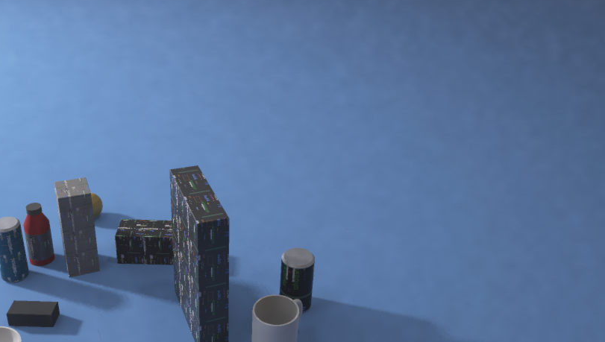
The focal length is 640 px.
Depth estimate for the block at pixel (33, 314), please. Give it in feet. 4 ft
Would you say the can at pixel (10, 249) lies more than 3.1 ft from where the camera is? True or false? true
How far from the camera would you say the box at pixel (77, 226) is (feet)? 4 ft
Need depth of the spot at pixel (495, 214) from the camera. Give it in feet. 5 ft
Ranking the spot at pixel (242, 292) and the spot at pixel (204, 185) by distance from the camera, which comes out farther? the spot at pixel (242, 292)
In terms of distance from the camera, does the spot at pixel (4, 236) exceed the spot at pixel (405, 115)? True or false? false
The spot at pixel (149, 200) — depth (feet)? 5 ft
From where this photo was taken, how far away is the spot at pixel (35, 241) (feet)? 4 ft
